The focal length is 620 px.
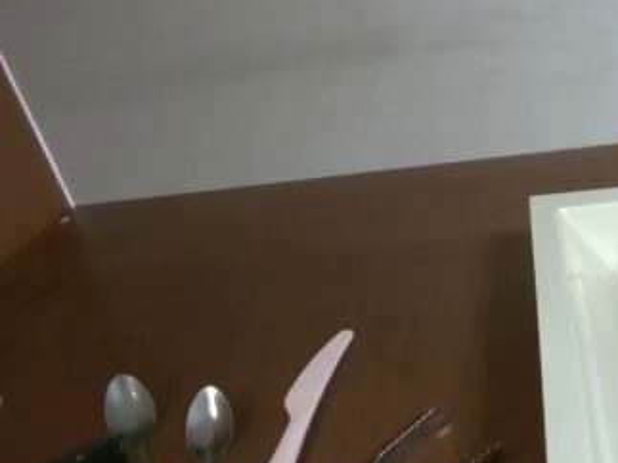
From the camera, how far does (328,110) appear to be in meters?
0.64

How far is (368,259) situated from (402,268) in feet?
0.12

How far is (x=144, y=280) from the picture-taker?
1.861 ft

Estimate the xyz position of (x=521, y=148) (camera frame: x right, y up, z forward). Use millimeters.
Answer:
(210, 83, 593)

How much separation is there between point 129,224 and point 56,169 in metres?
0.15

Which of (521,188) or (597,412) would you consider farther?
(521,188)

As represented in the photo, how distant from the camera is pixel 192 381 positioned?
418 mm

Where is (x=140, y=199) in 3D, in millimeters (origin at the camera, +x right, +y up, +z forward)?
(-184, 35, 752)

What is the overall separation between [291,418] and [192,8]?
438 mm

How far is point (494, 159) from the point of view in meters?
0.60

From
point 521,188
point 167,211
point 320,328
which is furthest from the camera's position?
point 167,211

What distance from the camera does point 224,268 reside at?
545mm

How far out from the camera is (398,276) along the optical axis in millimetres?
459

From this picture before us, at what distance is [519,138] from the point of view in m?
0.59

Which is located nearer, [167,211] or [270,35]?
[270,35]

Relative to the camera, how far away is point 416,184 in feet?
1.95

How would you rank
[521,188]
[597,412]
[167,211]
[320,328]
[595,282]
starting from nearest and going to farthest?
[597,412] → [595,282] → [320,328] → [521,188] → [167,211]

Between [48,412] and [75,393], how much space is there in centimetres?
1.9

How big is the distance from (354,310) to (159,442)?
5.78 inches

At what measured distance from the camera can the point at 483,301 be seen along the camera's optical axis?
403 mm

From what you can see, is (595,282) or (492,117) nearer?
(595,282)

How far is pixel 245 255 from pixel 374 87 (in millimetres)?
209

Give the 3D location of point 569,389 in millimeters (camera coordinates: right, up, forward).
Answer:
(110, -68, 248)
